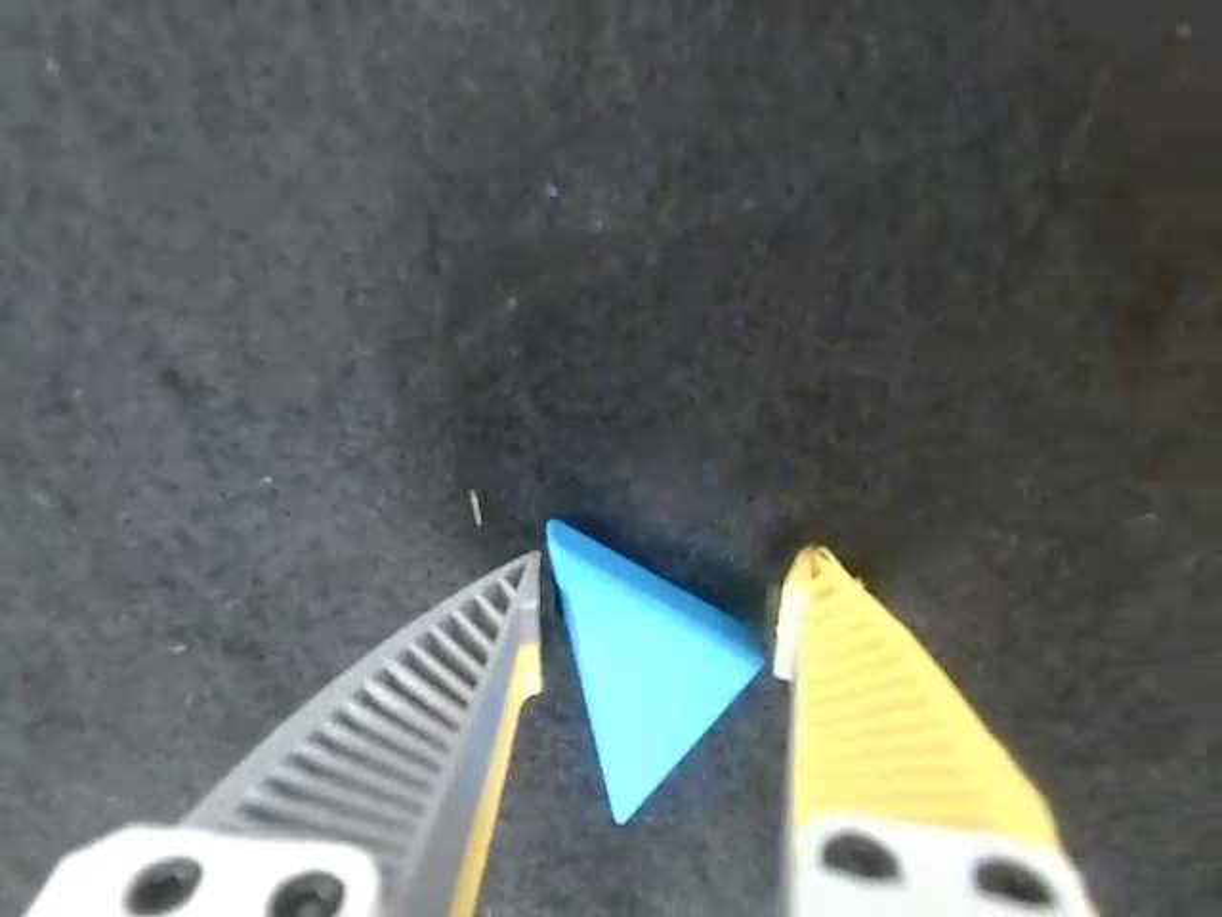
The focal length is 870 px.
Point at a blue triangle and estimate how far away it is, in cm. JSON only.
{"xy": [648, 677], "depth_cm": 11.2}
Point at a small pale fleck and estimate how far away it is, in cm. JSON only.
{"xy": [474, 503], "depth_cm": 11.0}
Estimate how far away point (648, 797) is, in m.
0.129
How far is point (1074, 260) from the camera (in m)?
0.097
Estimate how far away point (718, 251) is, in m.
0.097
